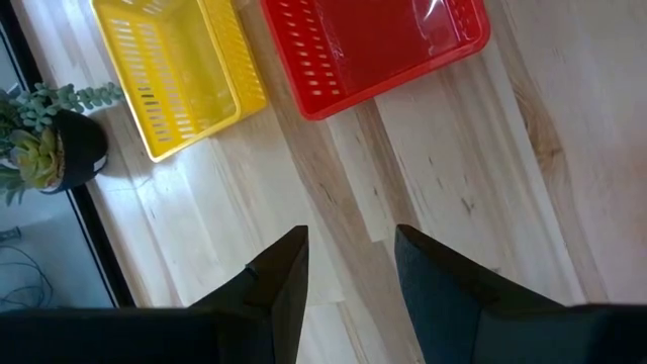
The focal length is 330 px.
The lateral shift required before the jaws line up with the red basket near <374, 46> is 2.5 cm right.
The side-to-side move that centers the gripper on the small potted plant near <44, 142> is 30.4 cm left.
Moving straight along its axis, the tool tip reaches the level of the red basket near <374, 46> after 16.8 cm.
The up/down move of the end effector in its own frame that lines it up with the red basket near <374, 46> is 7.0 cm up.
Projected onto the approach axis, the distance from the fingertips to the small potted plant near <44, 142> comes to 23.5 cm.
